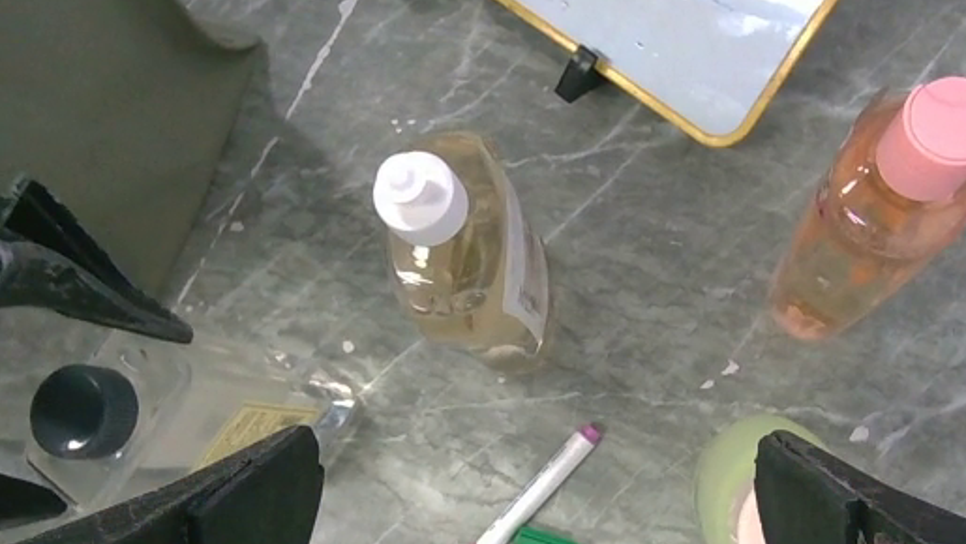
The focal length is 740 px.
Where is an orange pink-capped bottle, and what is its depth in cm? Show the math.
Position in the image: (908, 181)
Edges: (828, 175), (950, 241)
Span in the image = √((950 − 828)² + (241 − 175)²) = 139 px
Physical span ≈ 4.8 cm
Depth = focal length × physical span / span in the image = 740 × 4.8 / 139 = 25.6 cm
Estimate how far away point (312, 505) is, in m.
0.14
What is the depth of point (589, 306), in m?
0.43
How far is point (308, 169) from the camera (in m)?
0.47
